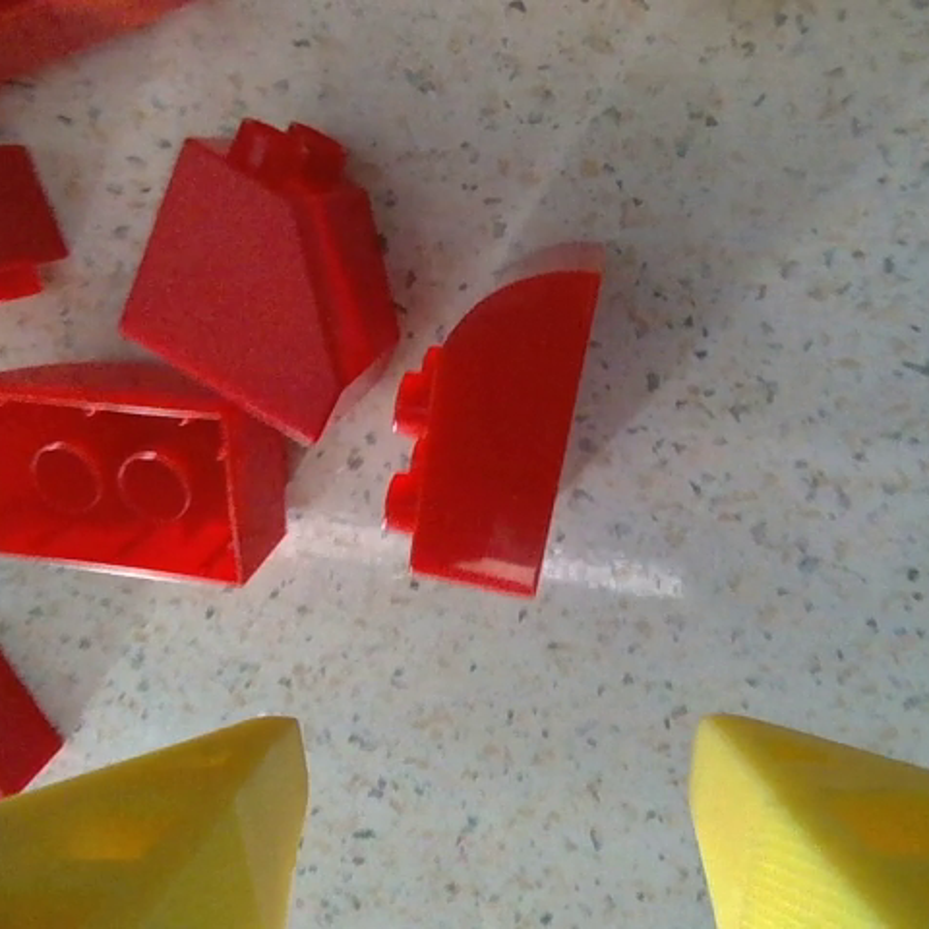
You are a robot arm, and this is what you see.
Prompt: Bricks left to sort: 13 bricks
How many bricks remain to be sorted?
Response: There are 13 bricks left to sort.

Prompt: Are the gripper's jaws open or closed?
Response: The jaws are open.

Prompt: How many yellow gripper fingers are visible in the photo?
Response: There are two yellow gripper fingers visible.

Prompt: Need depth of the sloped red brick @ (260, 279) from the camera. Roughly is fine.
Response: 0.10 metres

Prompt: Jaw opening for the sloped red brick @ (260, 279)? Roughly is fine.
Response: 0.04 metres

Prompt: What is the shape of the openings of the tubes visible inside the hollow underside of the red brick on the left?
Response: Circular

